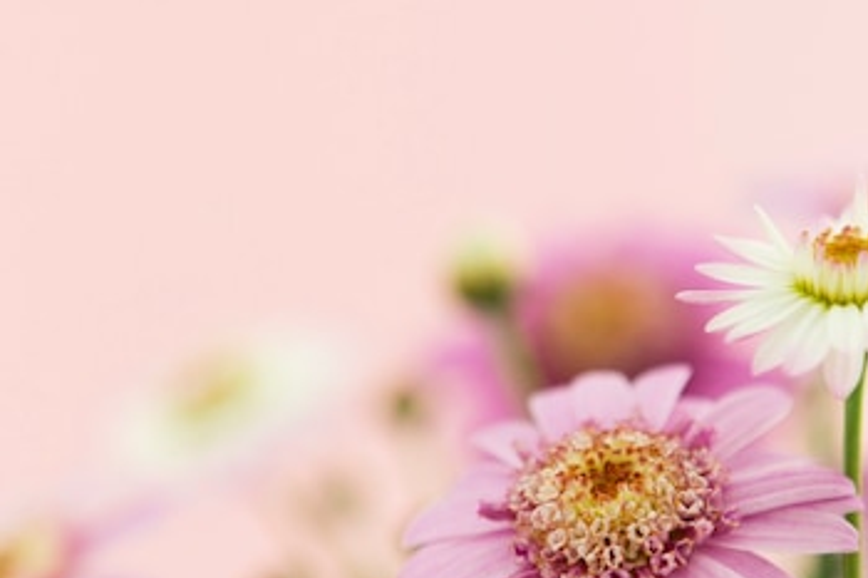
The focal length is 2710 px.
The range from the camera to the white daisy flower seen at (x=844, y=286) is 0.262 m.
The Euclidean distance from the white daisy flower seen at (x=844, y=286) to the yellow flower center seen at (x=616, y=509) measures 0.032 m.
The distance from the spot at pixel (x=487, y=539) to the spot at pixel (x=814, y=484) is 0.035 m.
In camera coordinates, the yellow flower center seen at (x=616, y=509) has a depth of 0.269 m.
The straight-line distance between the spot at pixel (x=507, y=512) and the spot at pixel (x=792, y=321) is 0.036 m.
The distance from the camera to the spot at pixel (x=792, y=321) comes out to 0.263 m.
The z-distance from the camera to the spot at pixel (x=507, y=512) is 0.276 m.
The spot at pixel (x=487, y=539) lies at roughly 0.277 m from the camera.
